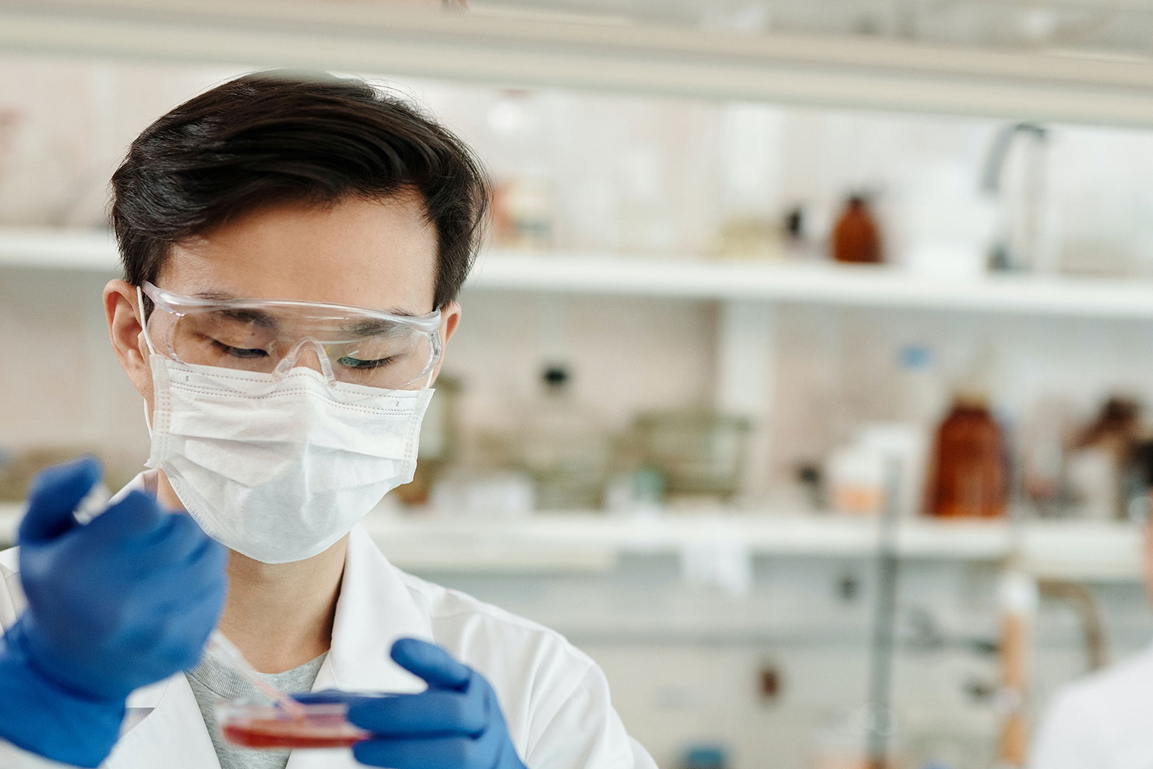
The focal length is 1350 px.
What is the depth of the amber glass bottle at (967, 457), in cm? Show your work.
Edge pixels: (973, 398), (966, 517)
Physical size ≈ 24.8 cm
Size in the image = √((973 − 966)² + (517 − 398)²) = 119 px
Distance from the camera = focal length × physical size ÷ size in the image = 1350 × 24.8 ÷ 119 = 281.3 cm
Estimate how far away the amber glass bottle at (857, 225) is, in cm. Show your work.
Edge pixels: (857, 194), (857, 263)
Physical size ≈ 14.1 cm
Size in the image = 263 − 194 = 69 px
Distance from the camera = focal length × physical size ÷ size in the image = 1350 × 14.1 ÷ 69 = 275.9 cm
